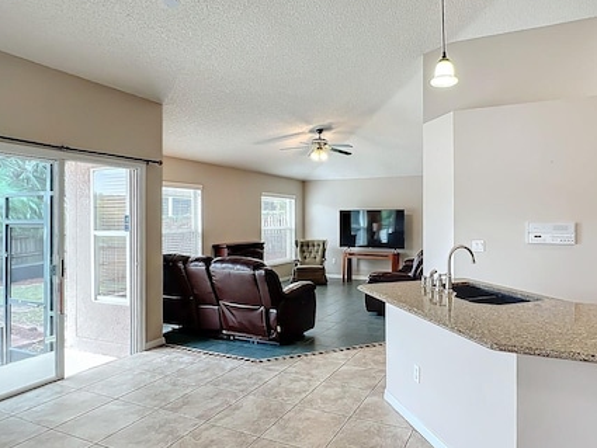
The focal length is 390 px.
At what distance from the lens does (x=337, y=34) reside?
3348mm

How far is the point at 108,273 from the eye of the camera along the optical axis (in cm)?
476

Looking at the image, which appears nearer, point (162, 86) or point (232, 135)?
point (162, 86)

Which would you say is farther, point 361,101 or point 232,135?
point 232,135

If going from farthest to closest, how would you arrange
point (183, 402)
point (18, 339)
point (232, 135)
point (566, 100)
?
1. point (232, 135)
2. point (18, 339)
3. point (183, 402)
4. point (566, 100)

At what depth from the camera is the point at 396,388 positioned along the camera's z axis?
283 centimetres

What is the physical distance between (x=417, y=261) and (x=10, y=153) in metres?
4.74

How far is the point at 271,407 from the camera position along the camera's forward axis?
301 cm

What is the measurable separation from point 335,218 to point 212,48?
6713 mm

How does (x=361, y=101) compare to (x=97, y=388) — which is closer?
(x=97, y=388)

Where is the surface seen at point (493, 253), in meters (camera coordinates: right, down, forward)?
(1.64, 0.25, 3.02)

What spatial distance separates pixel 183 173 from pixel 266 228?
272 centimetres

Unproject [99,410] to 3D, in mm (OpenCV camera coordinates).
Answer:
(-1453, 1402, 3177)

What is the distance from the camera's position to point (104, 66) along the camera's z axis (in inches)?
146

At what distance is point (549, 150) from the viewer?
2.77 m

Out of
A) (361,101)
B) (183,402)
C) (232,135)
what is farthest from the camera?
(232,135)

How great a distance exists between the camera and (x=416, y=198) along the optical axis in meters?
8.63

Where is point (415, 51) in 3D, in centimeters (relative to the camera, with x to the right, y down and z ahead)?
(115, -167, 363)

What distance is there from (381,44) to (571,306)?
274cm

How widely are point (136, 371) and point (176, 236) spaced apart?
12.1 ft

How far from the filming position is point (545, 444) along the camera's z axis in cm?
157

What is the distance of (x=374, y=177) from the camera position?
9.19 m

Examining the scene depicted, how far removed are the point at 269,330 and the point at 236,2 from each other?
3.20 meters
